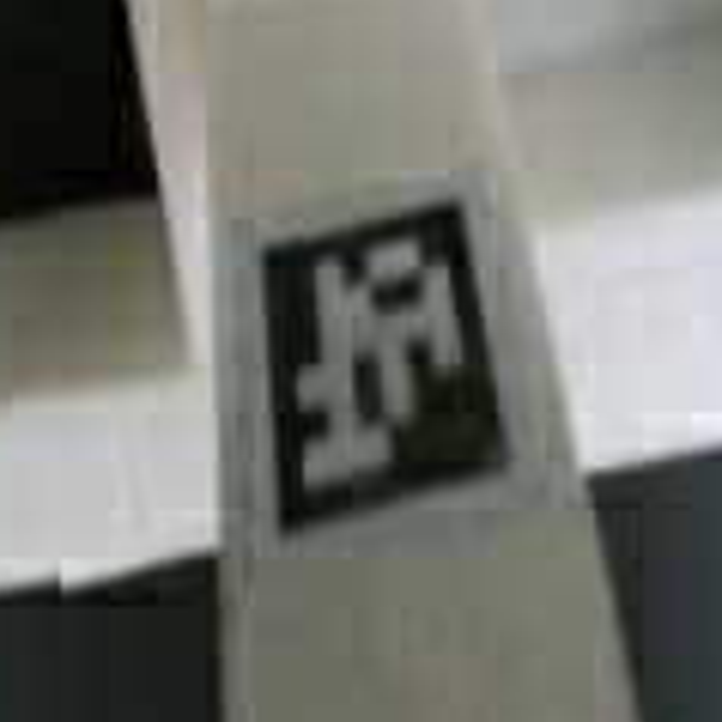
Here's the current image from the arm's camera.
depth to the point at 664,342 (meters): 0.146
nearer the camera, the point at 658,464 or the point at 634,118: point at 634,118
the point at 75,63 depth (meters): 0.162
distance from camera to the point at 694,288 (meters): 0.143
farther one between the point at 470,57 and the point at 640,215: point at 640,215
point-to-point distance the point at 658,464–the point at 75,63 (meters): 0.117
